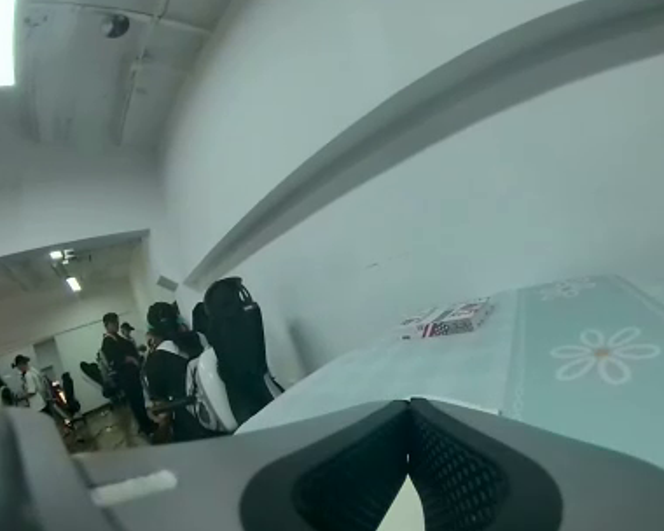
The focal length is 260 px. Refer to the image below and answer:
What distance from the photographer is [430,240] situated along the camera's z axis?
2.982 ft

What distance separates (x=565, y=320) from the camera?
0.359 m

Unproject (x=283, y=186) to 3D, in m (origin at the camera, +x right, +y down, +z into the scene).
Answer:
(-0.232, -0.368, 1.253)

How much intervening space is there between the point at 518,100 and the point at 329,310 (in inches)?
47.91

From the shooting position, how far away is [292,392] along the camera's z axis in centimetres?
63.1

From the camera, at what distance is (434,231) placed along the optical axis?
0.893 m

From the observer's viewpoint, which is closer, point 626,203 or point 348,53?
point 626,203

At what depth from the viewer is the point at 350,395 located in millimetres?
486

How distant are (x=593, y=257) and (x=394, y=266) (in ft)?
2.370

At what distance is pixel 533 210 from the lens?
63.5 centimetres

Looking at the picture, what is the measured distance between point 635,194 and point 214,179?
2.082 m

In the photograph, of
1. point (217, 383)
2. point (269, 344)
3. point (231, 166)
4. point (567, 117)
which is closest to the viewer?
point (567, 117)

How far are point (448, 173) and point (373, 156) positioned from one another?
334mm

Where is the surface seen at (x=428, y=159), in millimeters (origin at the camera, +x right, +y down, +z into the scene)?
(326, -383, 858)

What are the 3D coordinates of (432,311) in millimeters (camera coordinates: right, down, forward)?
(297, 141, 743)

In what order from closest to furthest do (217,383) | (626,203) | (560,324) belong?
1. (560,324)
2. (626,203)
3. (217,383)

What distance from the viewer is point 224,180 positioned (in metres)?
1.605

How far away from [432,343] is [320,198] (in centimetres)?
90.7

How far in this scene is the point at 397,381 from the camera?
0.460 m

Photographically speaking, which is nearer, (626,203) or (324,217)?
(626,203)

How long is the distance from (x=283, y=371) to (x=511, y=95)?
2015 mm

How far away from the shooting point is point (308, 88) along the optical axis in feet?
3.301

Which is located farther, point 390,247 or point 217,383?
point 217,383
